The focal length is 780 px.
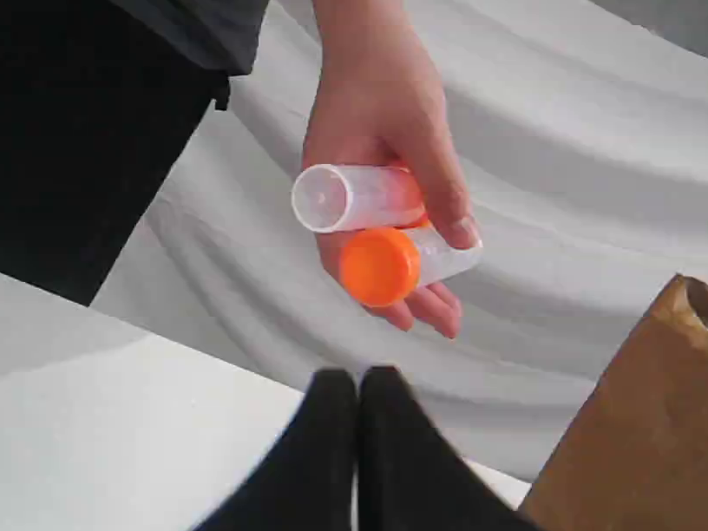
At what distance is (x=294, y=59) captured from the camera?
125.5 centimetres

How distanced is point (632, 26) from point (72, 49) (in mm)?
893

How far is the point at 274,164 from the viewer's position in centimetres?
130.6

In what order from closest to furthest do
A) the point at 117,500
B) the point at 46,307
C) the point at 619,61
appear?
the point at 117,500
the point at 46,307
the point at 619,61

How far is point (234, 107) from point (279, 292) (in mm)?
335

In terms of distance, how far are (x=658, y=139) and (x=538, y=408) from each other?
0.550 metres

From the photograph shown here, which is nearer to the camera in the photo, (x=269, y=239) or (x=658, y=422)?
(x=658, y=422)

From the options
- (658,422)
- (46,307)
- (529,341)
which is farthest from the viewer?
(529,341)

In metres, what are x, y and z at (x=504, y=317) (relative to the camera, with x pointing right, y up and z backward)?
(0.271, -0.094, -1.416)

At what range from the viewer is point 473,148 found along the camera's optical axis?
1.308m

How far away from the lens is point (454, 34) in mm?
1240

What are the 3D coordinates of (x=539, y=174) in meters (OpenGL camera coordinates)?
(0.313, 0.153, -1.318)

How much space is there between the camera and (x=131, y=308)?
1.397m

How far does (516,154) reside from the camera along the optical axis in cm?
130.3

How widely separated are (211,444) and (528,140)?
0.877m

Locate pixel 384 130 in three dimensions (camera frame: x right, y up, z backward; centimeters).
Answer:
(1.6, 7.0, -40.0)

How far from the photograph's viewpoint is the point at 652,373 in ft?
1.251

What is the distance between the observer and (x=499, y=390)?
149.1 cm

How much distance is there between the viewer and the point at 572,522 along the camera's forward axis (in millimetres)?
395

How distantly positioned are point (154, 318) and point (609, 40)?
0.906m

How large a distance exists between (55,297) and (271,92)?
67.0cm

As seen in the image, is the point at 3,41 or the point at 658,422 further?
the point at 3,41

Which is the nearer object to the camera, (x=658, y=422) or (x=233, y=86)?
(x=658, y=422)
